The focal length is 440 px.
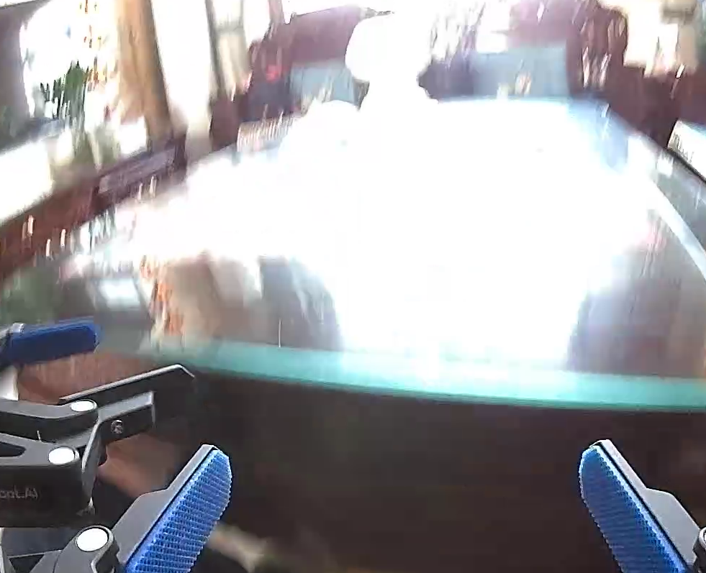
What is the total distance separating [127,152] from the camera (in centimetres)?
210.2

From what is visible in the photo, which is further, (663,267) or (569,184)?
(569,184)

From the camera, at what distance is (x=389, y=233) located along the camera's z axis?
421mm

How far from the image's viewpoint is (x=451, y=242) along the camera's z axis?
381 mm

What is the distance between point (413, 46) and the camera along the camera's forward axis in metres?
1.17

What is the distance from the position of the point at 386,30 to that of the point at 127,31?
6.803 ft

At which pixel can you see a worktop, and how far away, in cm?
[514, 387], 21.6 cm

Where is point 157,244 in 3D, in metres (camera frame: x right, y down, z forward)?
(-0.254, -0.058, 0.533)

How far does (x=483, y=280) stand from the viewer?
0.32 metres

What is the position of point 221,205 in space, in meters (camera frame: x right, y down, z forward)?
(-0.195, -0.121, 0.626)

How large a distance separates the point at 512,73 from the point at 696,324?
7.085 ft

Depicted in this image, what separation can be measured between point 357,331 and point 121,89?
2.80 m

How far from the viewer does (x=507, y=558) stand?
0.30m

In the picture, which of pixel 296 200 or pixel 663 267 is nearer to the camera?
pixel 663 267

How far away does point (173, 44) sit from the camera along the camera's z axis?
2.33 metres

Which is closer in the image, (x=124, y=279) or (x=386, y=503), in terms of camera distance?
(x=386, y=503)

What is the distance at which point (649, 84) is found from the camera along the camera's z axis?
1365mm

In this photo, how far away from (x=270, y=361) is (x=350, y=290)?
91mm
